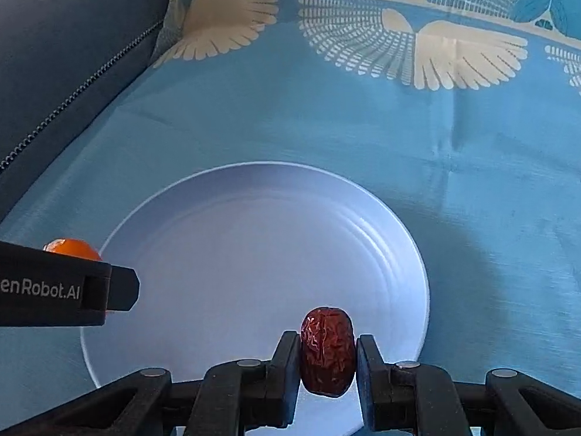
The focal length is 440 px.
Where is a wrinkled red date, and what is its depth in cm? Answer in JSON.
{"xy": [328, 341], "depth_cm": 12.7}
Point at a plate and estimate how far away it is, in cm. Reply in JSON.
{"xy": [233, 252], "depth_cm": 26.7}
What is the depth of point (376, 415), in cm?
9.2
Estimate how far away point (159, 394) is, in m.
0.08
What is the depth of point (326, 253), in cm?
26.8
